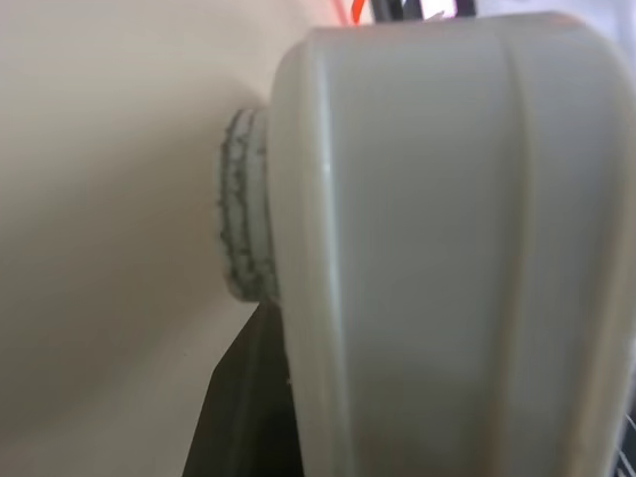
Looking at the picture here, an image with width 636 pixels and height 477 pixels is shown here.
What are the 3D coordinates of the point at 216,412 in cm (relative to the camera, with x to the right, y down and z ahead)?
(-1.4, 2.4, 6.3)

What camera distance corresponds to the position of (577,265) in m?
0.051

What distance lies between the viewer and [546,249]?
5.1 cm

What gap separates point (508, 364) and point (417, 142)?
0.029m

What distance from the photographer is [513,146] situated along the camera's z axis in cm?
5.0

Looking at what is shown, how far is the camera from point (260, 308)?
79mm

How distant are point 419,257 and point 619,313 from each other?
25mm

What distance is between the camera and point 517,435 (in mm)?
56

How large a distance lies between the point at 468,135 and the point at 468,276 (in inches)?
0.64

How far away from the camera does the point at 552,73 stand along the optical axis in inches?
2.00

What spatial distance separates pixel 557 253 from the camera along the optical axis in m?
0.051

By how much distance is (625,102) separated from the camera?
50 millimetres

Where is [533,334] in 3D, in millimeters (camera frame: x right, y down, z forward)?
(26, 12, 53)

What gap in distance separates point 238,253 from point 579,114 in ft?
0.143

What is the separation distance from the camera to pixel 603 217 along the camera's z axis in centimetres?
5.0

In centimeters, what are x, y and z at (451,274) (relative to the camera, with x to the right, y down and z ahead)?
(1.5, 0.4, 5.2)

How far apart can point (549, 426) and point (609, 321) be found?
15 millimetres

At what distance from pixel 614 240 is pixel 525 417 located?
0.024 meters
